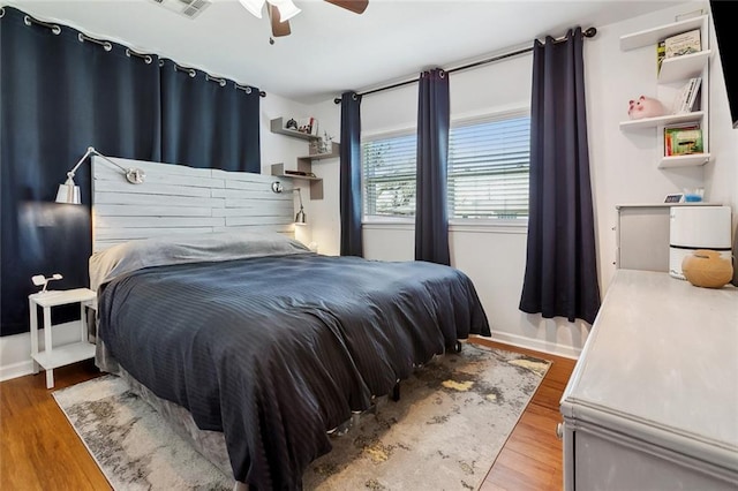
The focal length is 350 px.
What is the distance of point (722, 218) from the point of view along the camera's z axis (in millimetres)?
1532

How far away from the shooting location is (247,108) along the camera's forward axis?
3.70 m

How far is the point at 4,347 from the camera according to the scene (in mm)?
2396

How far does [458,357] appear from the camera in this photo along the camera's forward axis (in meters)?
2.67

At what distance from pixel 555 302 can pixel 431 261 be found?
3.61 feet

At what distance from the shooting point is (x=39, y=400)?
2105mm

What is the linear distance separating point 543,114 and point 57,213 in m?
3.78

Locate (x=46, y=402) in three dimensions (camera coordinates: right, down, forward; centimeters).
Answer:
(-194, 95, 208)

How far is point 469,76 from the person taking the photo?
3186 millimetres

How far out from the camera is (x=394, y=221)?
12.4 ft

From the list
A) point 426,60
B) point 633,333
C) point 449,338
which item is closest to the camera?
point 633,333

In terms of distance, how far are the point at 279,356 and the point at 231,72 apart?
3.19 metres

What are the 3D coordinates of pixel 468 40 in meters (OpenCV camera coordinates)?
(0.81, -1.67, 2.82)

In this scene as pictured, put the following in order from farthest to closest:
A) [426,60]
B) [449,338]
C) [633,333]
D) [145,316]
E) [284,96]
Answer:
1. [284,96]
2. [426,60]
3. [449,338]
4. [145,316]
5. [633,333]

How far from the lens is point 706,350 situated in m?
0.78

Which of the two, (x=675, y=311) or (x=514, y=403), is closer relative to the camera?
(x=675, y=311)

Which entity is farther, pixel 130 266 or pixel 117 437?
pixel 130 266

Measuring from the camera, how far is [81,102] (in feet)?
8.59

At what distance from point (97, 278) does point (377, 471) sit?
7.65 ft

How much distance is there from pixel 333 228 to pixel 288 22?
2334 millimetres

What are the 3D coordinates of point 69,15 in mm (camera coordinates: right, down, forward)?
(-2112, -1624, 2441)

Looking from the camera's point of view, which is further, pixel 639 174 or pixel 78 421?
pixel 639 174

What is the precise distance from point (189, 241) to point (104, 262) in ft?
1.85
